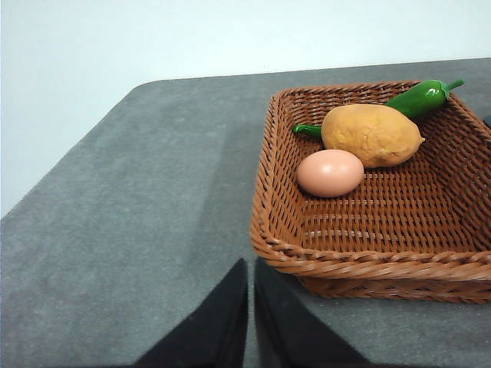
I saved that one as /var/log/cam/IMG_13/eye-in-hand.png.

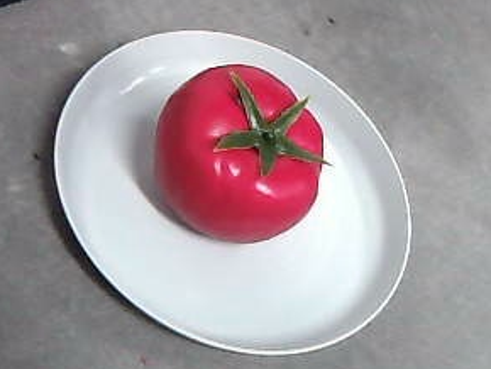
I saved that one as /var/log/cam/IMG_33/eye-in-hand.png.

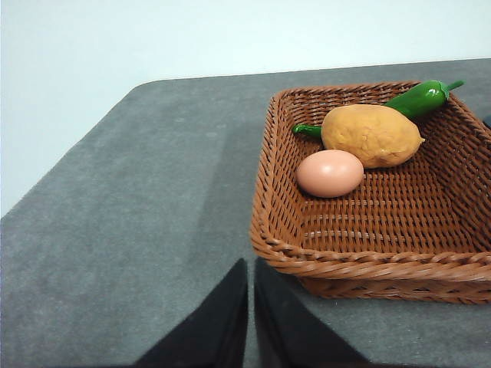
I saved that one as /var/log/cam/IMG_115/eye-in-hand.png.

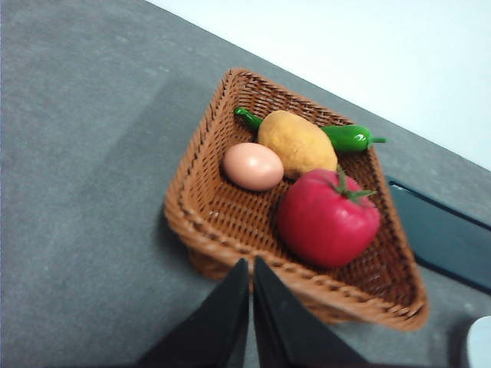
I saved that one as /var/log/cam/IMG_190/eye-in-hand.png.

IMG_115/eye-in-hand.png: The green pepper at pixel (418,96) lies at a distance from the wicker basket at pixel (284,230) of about 22 cm.
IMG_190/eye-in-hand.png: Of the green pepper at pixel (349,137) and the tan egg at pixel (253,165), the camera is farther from the green pepper.
